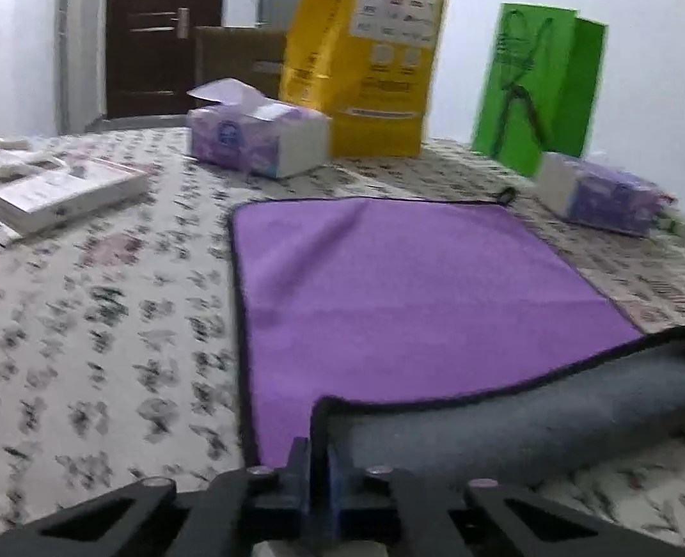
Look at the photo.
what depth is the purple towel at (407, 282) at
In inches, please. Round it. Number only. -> 12
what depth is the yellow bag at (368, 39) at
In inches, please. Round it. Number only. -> 20
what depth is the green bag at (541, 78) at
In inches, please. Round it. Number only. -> 24
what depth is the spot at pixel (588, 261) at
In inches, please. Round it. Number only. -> 16
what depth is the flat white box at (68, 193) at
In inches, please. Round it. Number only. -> 14
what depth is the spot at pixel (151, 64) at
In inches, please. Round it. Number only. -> 155
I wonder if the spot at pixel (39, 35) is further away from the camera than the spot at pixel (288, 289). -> Yep
